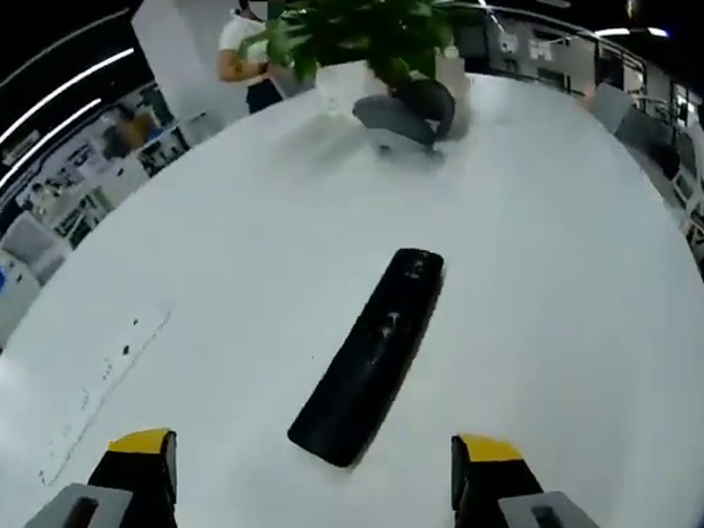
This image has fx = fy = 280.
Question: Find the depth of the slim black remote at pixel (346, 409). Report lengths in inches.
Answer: 5.7

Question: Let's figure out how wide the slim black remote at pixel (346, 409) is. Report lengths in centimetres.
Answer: 4.1

